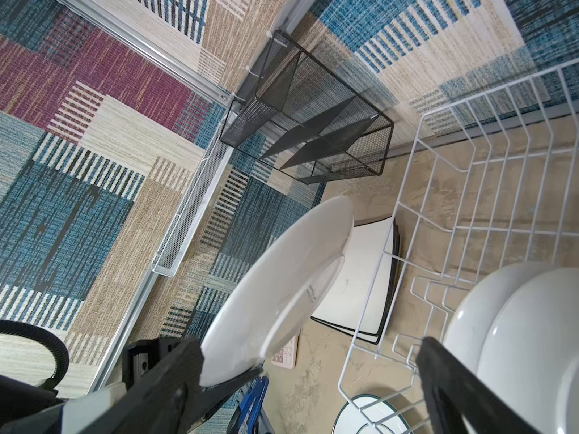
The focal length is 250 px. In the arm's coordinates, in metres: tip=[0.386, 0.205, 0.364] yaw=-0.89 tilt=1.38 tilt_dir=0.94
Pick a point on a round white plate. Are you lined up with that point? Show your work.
Round white plate: pixel (281, 290)
Spot straight below the gripper: (576, 423)
Gap right in the image ≈ -0.059 m
Gap up in the image ≈ 0.057 m
Image right, in the arm's axes = (cos(yaw), sin(yaw)) = (cos(-0.89), sin(-0.89)) = (0.629, -0.777)
Image up, in the arm's axes = (-sin(yaw), cos(yaw)) = (0.777, 0.629)
Move = gap right × image right + gap up × image up = -0.059 × (0.629, -0.777) + 0.057 × (0.777, 0.629) = (0.007, 0.082) m
Target = tip + move = (0.386, 0.205) + (0.007, 0.082) = (0.393, 0.287) m
Length of the move = √(0.007² + 0.082²) = 0.082 m
Lined up (within 0.02 m)? 0.082 ≥ 0.02, so no
